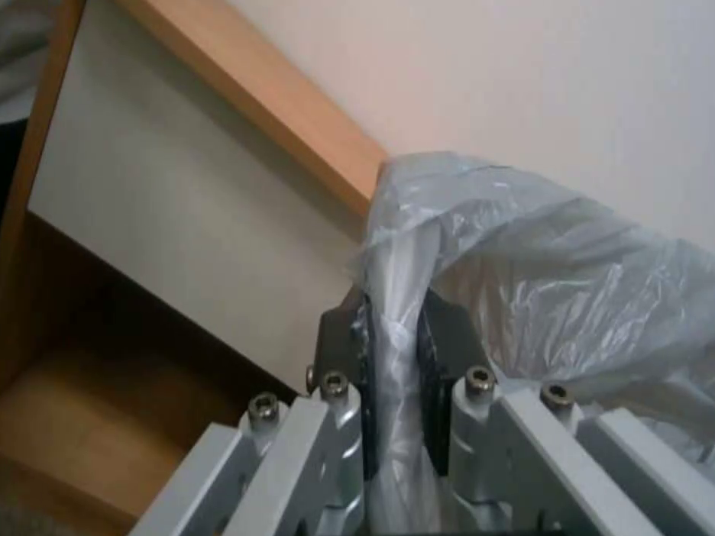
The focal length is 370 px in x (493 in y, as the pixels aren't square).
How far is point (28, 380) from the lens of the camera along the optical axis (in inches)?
16.37

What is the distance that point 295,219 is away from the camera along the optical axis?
0.31m

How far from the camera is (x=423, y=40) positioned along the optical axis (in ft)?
1.58

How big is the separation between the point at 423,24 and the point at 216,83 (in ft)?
1.03

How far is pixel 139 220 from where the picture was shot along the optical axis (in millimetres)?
302

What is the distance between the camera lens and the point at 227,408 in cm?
56.5

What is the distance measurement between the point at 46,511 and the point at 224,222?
326mm

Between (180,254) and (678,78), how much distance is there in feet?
2.07

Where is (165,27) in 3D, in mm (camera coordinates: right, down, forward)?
(-130, -122, 250)

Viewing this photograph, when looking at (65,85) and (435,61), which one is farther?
(435,61)

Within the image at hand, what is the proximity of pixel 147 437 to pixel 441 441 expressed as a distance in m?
0.48

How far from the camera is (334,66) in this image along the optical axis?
505 millimetres

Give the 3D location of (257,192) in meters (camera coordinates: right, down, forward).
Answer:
(-0.081, -0.046, 0.302)

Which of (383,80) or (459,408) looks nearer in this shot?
(459,408)

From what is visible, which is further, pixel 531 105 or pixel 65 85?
pixel 531 105

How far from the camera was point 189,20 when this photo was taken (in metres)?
0.27

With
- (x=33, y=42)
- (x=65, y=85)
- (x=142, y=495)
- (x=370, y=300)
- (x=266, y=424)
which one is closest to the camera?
(x=266, y=424)

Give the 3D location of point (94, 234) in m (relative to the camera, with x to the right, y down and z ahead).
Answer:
(-0.217, -0.021, 0.304)

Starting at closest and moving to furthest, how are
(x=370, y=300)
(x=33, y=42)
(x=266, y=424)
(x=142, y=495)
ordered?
(x=266, y=424) < (x=370, y=300) < (x=33, y=42) < (x=142, y=495)

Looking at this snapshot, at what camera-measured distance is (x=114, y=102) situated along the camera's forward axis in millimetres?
275

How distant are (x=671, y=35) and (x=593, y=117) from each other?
0.11 meters

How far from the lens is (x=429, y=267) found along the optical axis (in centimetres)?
13.1

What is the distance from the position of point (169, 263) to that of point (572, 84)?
1.707 feet
